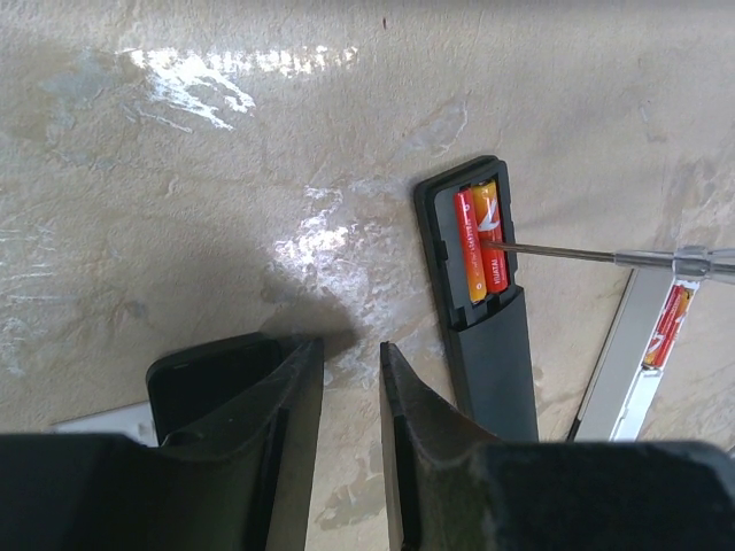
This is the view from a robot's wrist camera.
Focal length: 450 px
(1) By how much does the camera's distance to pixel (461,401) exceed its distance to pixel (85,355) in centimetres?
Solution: Close to 7.6 cm.
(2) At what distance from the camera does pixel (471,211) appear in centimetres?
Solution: Roughly 15.3 cm.
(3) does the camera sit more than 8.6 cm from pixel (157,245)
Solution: yes
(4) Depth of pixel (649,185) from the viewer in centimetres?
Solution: 22.1 cm from the camera.
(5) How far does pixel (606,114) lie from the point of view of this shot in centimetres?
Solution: It's roughly 19.0 cm from the lens.
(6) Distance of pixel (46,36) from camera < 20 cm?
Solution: yes
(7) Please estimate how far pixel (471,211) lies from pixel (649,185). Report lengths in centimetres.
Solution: They're about 12.6 cm apart.
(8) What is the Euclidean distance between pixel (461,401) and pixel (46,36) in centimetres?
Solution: That's roughly 17.8 cm.
